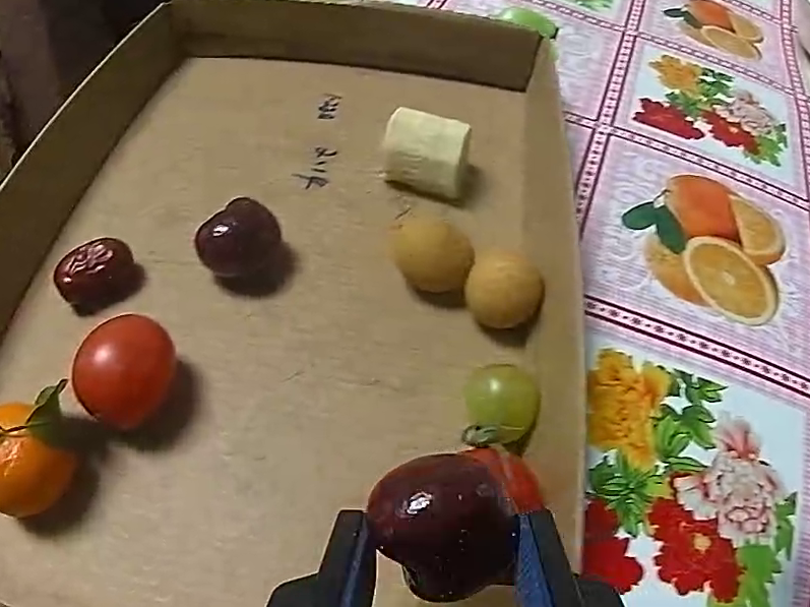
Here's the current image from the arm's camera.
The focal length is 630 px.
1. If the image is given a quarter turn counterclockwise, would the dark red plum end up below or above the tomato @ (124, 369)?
above
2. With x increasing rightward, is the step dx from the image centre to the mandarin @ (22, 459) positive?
no
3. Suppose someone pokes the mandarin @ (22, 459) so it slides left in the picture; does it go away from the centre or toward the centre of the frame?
away from the centre
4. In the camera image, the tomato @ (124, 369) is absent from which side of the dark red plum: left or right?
right
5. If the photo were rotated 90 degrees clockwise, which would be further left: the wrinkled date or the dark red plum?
the dark red plum
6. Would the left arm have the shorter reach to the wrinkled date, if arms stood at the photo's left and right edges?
yes
